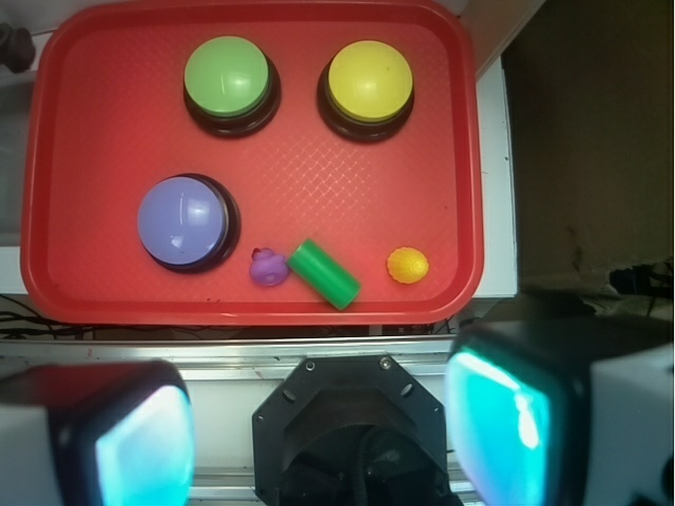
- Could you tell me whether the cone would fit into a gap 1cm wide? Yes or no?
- No
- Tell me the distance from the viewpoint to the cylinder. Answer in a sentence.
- From where the picture was taken, the cylinder is about 28.1cm away.
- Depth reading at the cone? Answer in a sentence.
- Relative to the camera, the cone sits at a depth of 29.1cm.
